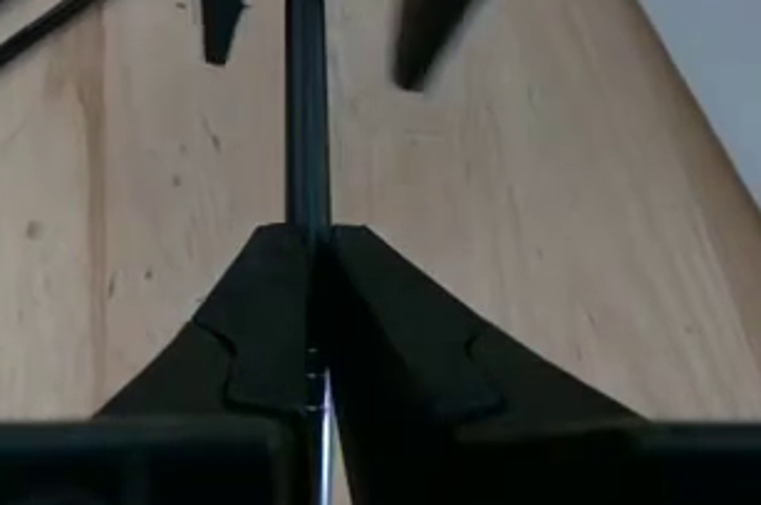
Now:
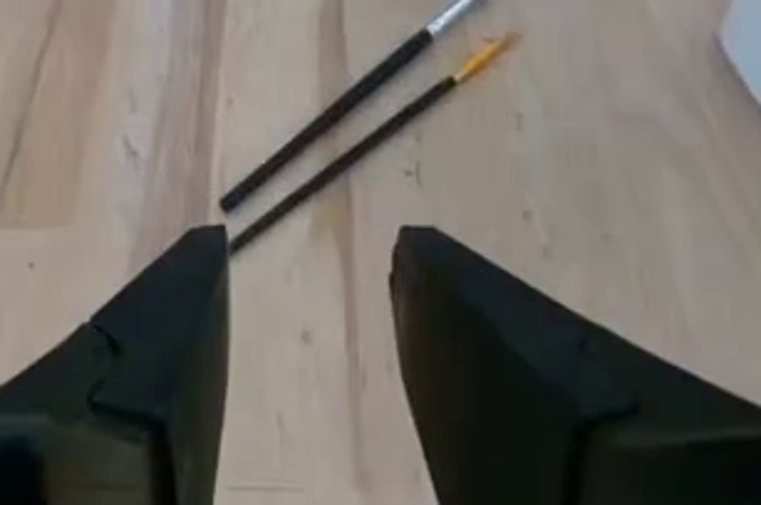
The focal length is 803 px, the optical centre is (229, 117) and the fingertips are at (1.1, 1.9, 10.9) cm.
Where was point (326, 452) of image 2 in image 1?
[55, 391]
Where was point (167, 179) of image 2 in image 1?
out of view
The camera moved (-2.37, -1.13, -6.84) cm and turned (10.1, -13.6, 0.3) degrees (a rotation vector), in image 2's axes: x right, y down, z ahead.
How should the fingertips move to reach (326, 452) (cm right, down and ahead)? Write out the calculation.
Same point in image 1: (55, 391)
Lens distortion: small
Corrected for the turn = (55, 391) rotated by (-10.1, 13.6, -0.3) degrees = (245, 553)
Parallax in y = 553 - 452 = 101 px
Pixels from centre = 553 - 117 = 436 px
Depth = (focal length * move down - pixels from centre * move ahead) / parallax = (803 * (-1.13) - 436 * (-6.84)) / 101 = (-907.39 - (-2982.24)) / 101 = 2074.85 / 101 = 20.5 cm
Right of the camera = (x - centre x) * depth / focal length = (326 - 229) * 20.5 / 803 = 2.5 cm
Down from the camera = (y - centre y) * depth / focal length = (452 - 117) * 20.5 / 803 = 8.6 cm
Offset = (right, down, depth) - fingertips = (2.5, 8.6, 20.5) - (1.1, 1.9, 10.9) = (1.4, 6.7, 9.6) cm
Between the fingers? no
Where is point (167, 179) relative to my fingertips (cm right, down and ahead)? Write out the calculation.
Same point in image 1: out of view, so can't triangulate
Depth by eye: about 27.4 cm
Right of the camera = (x - centre x) * depth / focal length = (167 - 229) * 27.4 / 803 = -2.1 cm
Down from the camera = (y - centre y) * depth / focal length = (179 - 117) * 27.4 / 803 = 2.1 cm
Offset = (right, down, depth) - fingertips = (-2.1, 2.1, 27.4) - (1.1, 1.9, 10.9) = (-3.2, 0.2, 16.5) cm
Between the fingers? no
